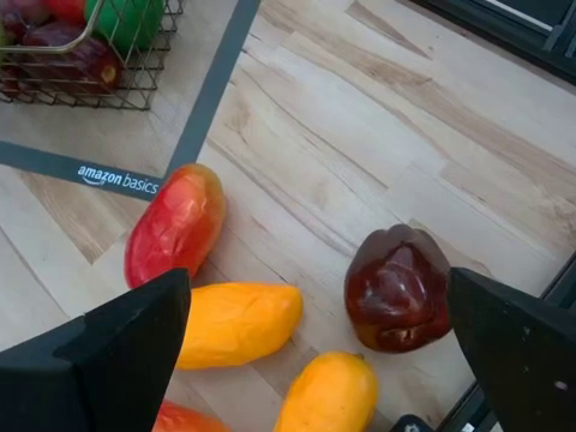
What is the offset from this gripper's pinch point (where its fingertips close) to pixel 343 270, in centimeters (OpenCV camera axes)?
(3.5, 2.5, 20.8)

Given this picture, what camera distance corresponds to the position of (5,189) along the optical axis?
0.397m

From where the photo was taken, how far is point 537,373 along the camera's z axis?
0.074m

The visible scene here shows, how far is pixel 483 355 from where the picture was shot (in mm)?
91

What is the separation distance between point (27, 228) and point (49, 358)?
1.269 feet

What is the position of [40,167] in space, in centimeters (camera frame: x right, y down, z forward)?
(-25.6, -5.0, 39.9)

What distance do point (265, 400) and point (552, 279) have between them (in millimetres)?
233

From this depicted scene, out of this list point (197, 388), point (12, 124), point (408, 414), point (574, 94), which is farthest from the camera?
point (12, 124)

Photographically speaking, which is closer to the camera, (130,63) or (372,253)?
(372,253)

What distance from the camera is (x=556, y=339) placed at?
0.070 m

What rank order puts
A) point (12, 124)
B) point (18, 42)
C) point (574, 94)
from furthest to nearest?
point (12, 124)
point (18, 42)
point (574, 94)

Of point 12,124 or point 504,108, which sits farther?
point 12,124

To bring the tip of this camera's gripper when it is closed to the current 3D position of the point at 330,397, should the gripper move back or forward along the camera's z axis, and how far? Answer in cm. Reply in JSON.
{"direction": "forward", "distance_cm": 13.7}

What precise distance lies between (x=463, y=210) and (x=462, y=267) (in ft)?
0.153

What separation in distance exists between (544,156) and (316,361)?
24.8 centimetres

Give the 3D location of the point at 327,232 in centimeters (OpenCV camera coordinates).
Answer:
(3.3, 1.4, 33.0)

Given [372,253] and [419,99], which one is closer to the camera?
[372,253]

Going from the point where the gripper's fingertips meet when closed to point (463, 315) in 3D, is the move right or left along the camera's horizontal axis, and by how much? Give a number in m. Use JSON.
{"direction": "right", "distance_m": 0.035}

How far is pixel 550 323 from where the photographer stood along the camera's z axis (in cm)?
7.3

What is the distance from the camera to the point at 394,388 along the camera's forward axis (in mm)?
283

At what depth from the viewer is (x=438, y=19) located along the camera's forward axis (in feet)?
1.258

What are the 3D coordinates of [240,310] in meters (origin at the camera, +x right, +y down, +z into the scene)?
(-0.033, 0.065, 0.269)

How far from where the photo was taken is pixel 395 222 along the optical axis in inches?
12.74

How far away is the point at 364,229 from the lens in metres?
0.325

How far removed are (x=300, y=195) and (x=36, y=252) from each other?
0.839ft

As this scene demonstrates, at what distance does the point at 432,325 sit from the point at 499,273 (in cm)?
10.0

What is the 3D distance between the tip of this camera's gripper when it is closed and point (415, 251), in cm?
15.7
